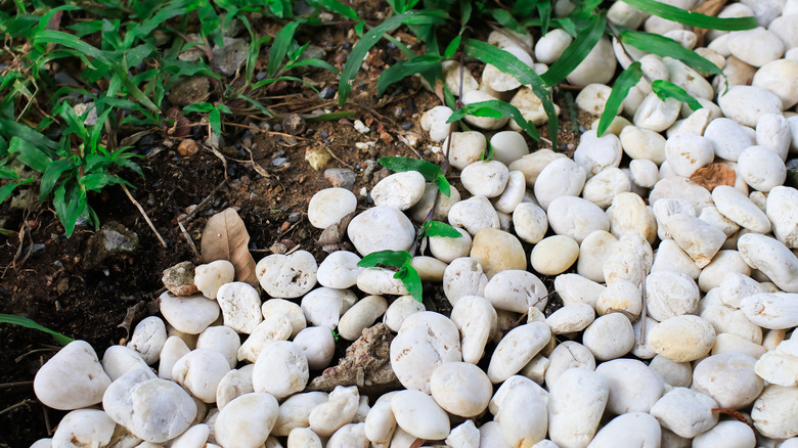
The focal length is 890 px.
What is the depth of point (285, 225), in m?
0.550
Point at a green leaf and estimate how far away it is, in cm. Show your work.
Location: (519, 74)
Edges: (469, 39), (557, 119)
Size in pixels = √((557 - 469)² + (119 - 39)²) = 119 px
Physical size ≈ 7.7 cm
Distance from the camera = focal length × physical size / size in pixels = 890 × 7.7 / 119 = 57.6 cm
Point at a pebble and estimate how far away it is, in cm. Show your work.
Location: (149, 406)
Edges: (105, 392), (193, 419)
Size in pixels = √((193 - 105)² + (419 - 392)²) = 92 px
Physical size ≈ 4.7 cm
Distance from the camera = focal length × physical size / size in pixels = 890 × 4.7 / 92 = 45.5 cm
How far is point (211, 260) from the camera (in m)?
0.535
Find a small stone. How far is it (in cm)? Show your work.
Location: (72, 378)
Edges: (36, 397), (99, 363)
Size in pixels = √((99 - 36)² + (397 - 363)²) = 72 px
Physical size ≈ 3.8 cm
Distance from the camera = focal length × physical size / size in pixels = 890 × 3.8 / 72 = 47.0 cm
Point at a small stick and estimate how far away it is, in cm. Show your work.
Location: (143, 214)
Edges: (121, 183), (165, 247)
Size in pixels = √((165 - 121)² + (247 - 183)²) = 78 px
Physical size ≈ 4.7 cm
Distance from the camera = focal length × physical size / size in pixels = 890 × 4.7 / 78 = 53.6 cm
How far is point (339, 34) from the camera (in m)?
0.649
